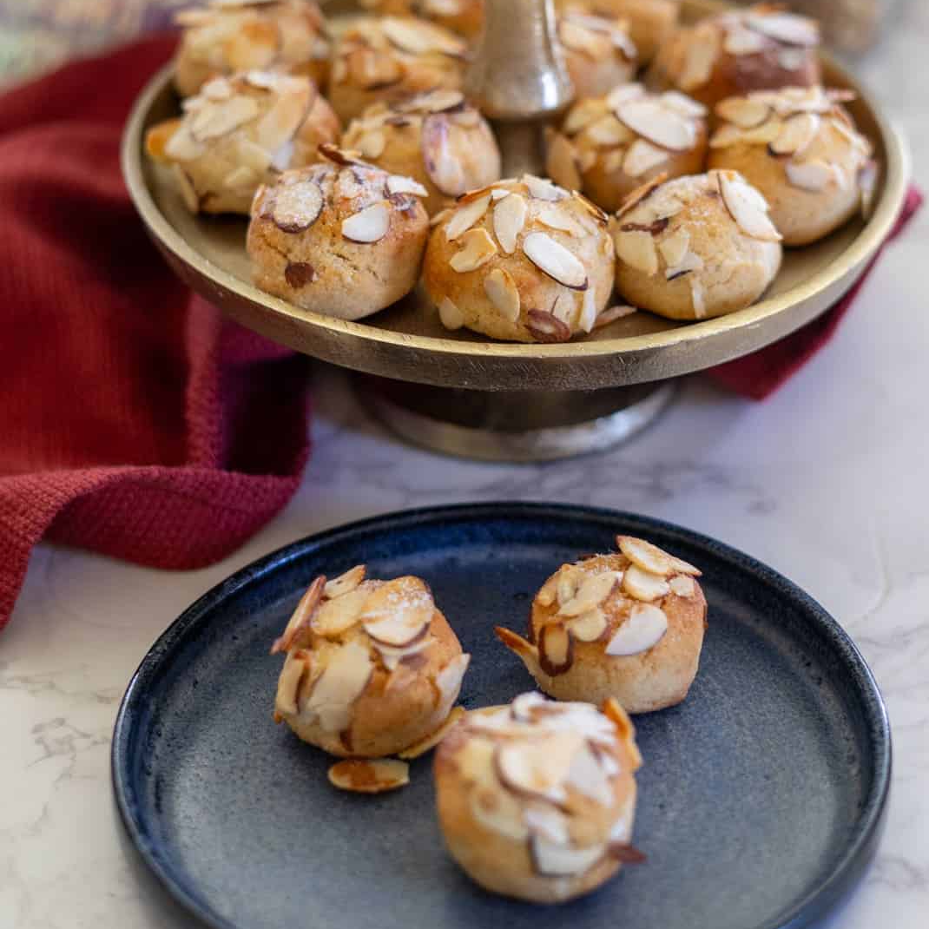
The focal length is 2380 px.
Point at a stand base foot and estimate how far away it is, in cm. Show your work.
Position in the image: (513, 418)
Endpoints: (365, 405), (656, 418)
Size in pixels = sqrt((656 - 365)^2 + (418 - 405)^2) = 291 px
True size: about 7.9 cm
Distance = focal length * true size / size in pixels = 2380 * 7.9 / 291 = 64.6 cm
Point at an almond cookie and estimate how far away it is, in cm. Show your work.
Position in the image: (367, 673)
Endpoints: (365, 569), (369, 792)
Size in pixels = sqrt((369 - 365)^2 + (792 - 569)^2) = 223 px
True size: about 4.9 cm
Distance = focal length * true size / size in pixels = 2380 * 4.9 / 223 = 52.3 cm
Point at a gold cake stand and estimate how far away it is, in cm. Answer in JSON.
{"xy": [516, 95], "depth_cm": 63.0}
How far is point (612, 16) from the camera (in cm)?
67.8
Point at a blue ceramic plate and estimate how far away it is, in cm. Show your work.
Position in the image: (388, 866)
Endpoints: (119, 809), (887, 784)
Size in pixels = sqrt((887 - 119)^2 + (809 - 784)^2) = 768 px
True size: about 16.7 cm
Distance = focal length * true size / size in pixels = 2380 * 16.7 / 768 = 51.8 cm
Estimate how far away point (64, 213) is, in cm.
68.5
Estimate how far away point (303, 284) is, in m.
0.576
